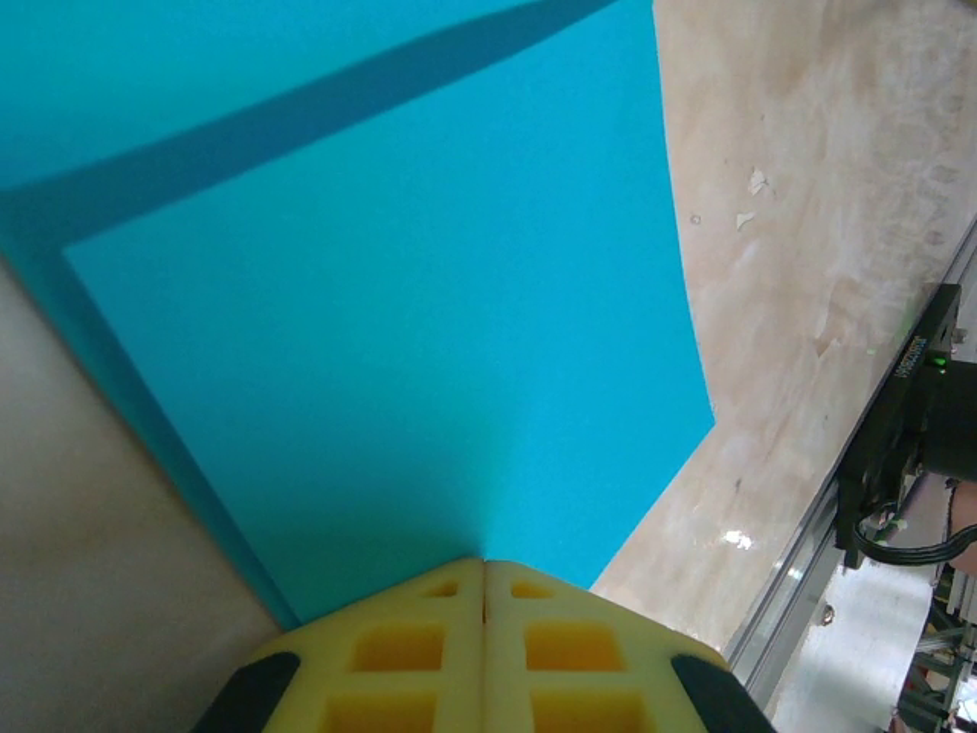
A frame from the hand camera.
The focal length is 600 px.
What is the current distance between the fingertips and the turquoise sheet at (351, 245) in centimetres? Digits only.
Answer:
5.8
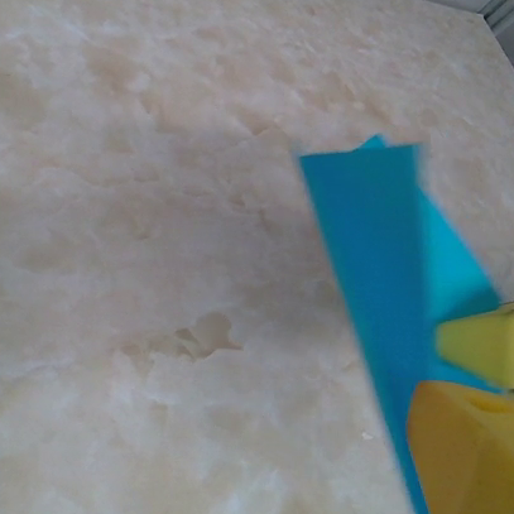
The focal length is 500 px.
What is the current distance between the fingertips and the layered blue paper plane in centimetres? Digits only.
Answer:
13.1
